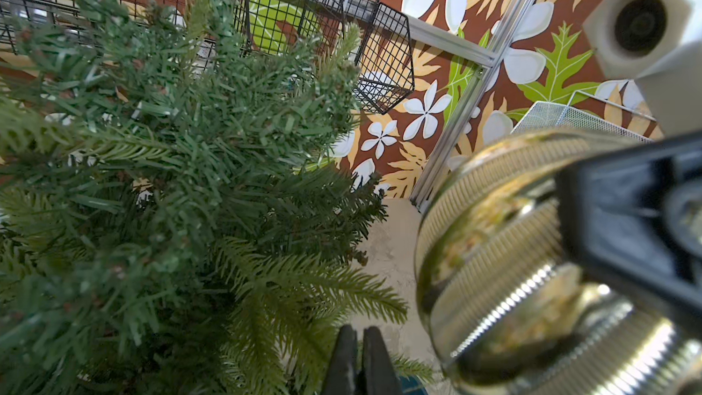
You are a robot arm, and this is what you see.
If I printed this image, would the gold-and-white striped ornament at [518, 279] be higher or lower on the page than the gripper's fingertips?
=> higher
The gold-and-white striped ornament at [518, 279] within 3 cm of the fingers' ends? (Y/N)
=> N
